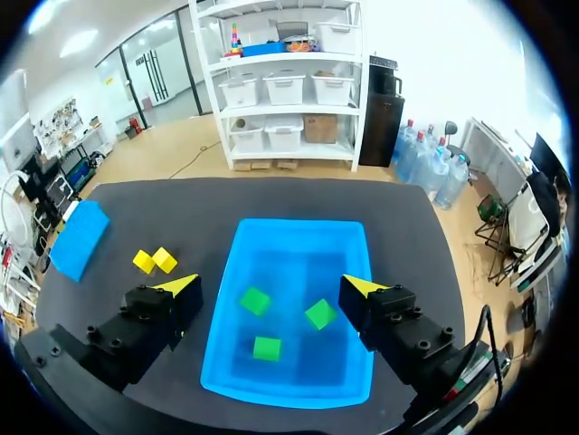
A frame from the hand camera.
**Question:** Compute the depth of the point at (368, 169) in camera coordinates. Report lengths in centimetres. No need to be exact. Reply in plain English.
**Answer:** The range from the camera to the point at (368, 169) is 151cm.

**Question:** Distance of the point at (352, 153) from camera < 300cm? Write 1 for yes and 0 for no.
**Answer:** 1

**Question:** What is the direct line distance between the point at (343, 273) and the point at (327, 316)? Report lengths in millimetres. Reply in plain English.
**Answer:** Going straight from the point at (343, 273) to the point at (327, 316) covers 82mm.

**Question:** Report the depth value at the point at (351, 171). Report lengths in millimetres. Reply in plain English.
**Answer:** The camera is separated from the point at (351, 171) by 1505mm.

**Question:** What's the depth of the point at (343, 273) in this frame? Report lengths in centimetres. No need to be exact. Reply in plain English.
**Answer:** Seen from the camera, the point at (343, 273) lies at a depth of 26cm.

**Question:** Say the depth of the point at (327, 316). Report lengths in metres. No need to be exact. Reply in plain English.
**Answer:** The depth of the point at (327, 316) is 0.20m.

